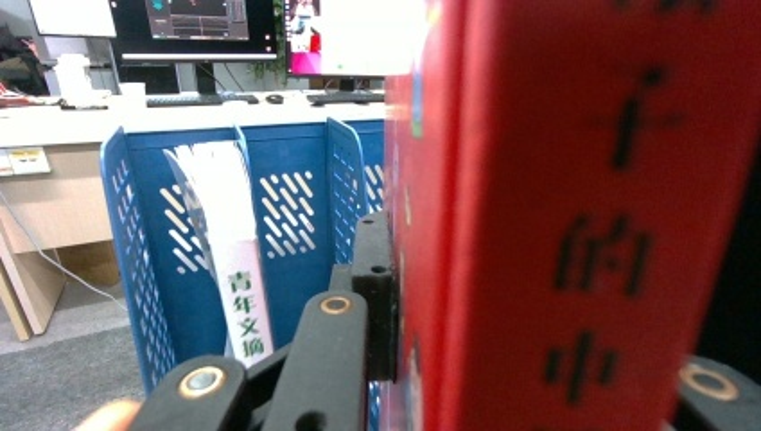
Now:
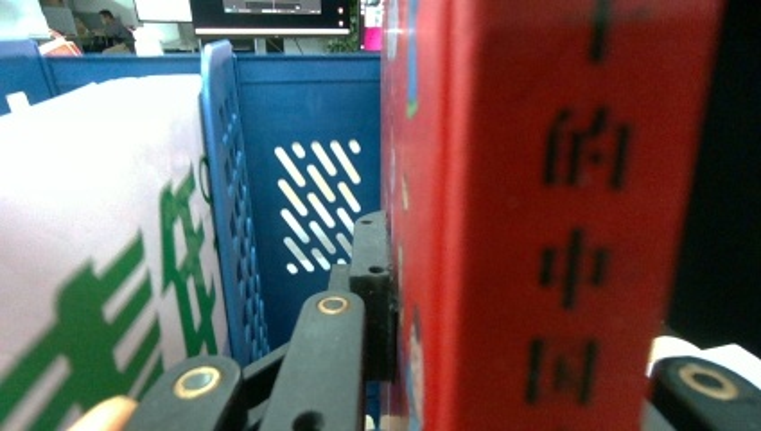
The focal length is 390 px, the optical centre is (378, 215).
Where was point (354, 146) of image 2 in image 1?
[308, 174]
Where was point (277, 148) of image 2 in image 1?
[261, 178]
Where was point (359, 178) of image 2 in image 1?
[312, 194]
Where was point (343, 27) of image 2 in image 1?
[271, 52]
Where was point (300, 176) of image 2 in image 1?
[275, 194]
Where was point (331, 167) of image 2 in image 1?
[294, 188]
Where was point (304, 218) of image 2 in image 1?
[278, 220]
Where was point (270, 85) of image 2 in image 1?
[257, 142]
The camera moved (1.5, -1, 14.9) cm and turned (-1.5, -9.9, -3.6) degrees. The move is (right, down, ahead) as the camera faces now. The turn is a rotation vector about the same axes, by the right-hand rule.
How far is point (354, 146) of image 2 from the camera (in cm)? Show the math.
Match in image 1: (308, 174)
Lens distortion: small
Without the rotation = (308, 174) rotated by (1.5, 9.9, 3.6) degrees = (379, 162)
Parallax in x = 379 − 354 = 25 px
Pixels from centre = 379 − 378 = 1 px
Depth = (focal length × move right − pixels from centre × move ahead) / parallax = (390 × 1.5 − 1 × 14.9) / 25 = (585 − 14.9) / 25 = 570.1 / 25 = 22.8 cm
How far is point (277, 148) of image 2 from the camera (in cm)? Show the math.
Match in image 1: (261, 178)
Lens distortion: small
Without the rotation = (261, 178) rotated by (1.5, 9.9, 3.6) degrees = (334, 164)
Parallax in x = 334 − 277 = 57 px
Pixels from centre = 334 − 378 = -44 px
Depth = (focal length × move right − pixels from centre × move ahead) / parallax = (390 × 1.5 − (-44) × 14.9) / 57 = (585 − (-655.6)) / 57 = 1240.6 / 57 = 21.8 cm
